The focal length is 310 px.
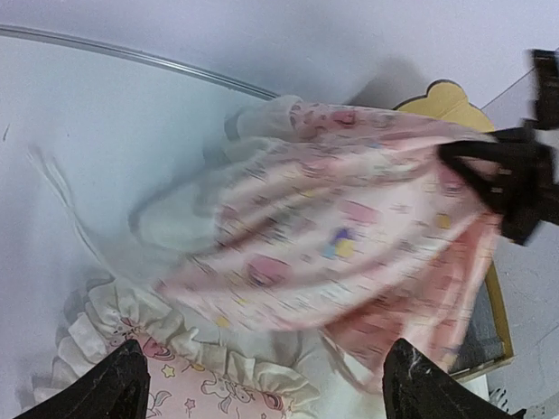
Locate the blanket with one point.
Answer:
[349, 225]

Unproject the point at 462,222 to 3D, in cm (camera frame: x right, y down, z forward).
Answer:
(13.6, 1.0, 20.1)

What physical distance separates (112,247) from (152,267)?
0.155 ft

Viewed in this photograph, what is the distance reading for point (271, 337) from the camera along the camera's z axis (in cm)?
34.5

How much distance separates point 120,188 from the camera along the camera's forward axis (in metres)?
0.320

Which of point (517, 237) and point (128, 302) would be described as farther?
point (128, 302)

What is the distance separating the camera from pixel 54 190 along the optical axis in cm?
27.0

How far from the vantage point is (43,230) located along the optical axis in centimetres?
24.8

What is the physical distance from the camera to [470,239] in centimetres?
20.7

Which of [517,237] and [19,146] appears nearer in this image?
[517,237]

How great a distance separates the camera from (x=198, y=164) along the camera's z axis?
1.298 ft

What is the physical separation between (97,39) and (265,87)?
337 millimetres

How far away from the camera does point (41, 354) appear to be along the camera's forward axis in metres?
0.198

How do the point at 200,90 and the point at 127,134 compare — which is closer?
the point at 127,134

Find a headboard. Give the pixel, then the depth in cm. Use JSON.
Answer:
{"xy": [443, 94], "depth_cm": 49.5}

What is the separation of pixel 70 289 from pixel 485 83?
0.932 m

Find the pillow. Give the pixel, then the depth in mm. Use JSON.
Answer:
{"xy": [195, 392], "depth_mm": 222}

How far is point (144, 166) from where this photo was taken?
0.350 m

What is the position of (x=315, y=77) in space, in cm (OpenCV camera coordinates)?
(7.4, -26.7, 58.5)

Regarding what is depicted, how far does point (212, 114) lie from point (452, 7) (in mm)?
497
